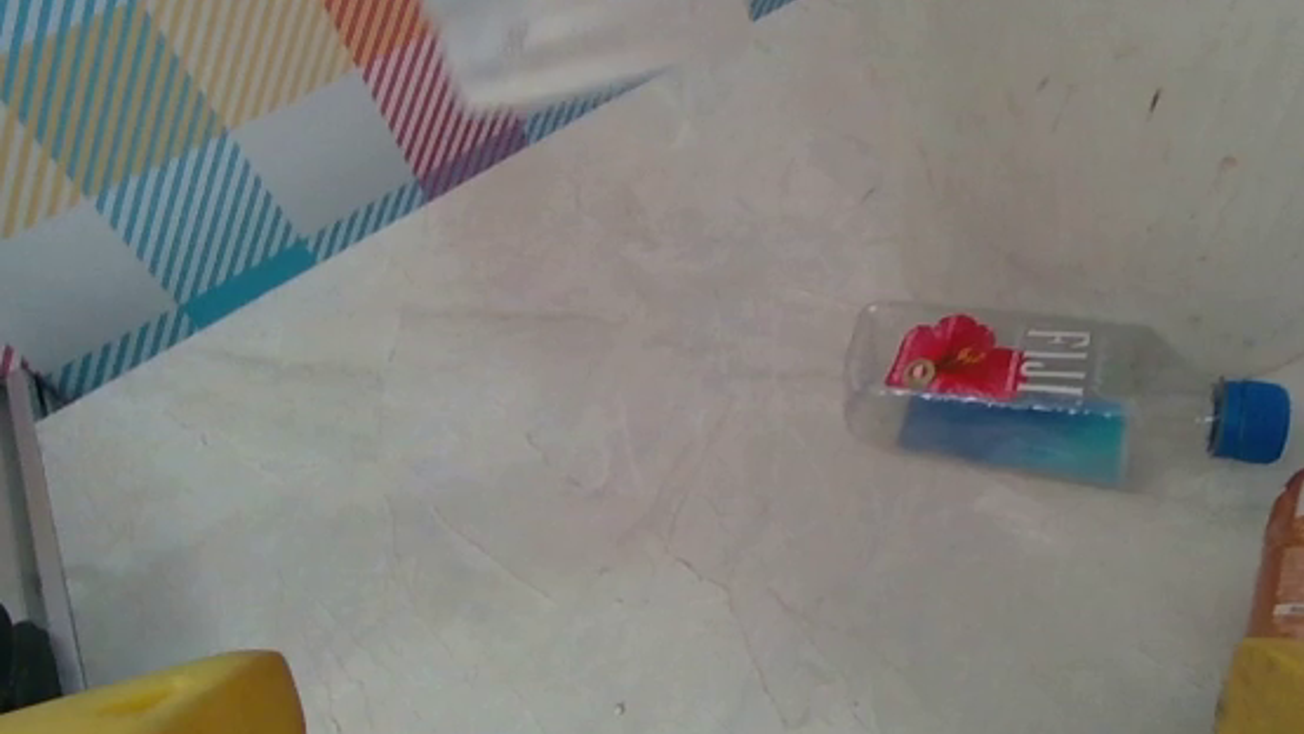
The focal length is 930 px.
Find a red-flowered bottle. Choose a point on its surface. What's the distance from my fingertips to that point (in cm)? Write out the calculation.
Where the fingertips would meet: pixel (757, 697), depth ≈ 9.3 cm
Red-flowered bottle: pixel (1043, 394), depth ≈ 33.8 cm
Forward = object depth - fingertip depth = 33.8 - 9.3 = 24.5 cm
Right of the fingertips ≈ 10.9 cm
Down from the fingertips ≈ -1.9 cm
Total distance = √(forward² + right² + down²) = √(24.5² + 10.9² + (-1.9)²) = 26.9 cm
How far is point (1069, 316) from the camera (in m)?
0.36
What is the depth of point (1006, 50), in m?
0.29
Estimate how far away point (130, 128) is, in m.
0.53
